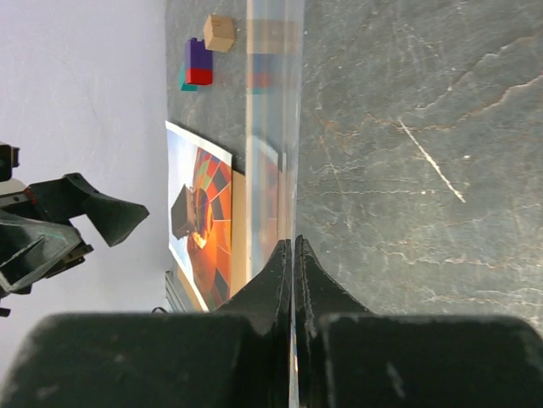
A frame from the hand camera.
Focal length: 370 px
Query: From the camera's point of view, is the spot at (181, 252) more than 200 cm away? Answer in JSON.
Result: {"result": false}
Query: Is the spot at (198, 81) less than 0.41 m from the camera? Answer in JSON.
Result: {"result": false}
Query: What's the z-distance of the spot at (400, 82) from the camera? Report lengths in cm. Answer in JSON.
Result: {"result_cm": 22.4}
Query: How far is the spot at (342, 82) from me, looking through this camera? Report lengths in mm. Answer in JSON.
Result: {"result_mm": 275}
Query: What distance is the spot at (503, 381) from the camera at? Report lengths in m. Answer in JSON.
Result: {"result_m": 0.029}
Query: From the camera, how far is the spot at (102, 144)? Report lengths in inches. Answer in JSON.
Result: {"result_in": 34.1}
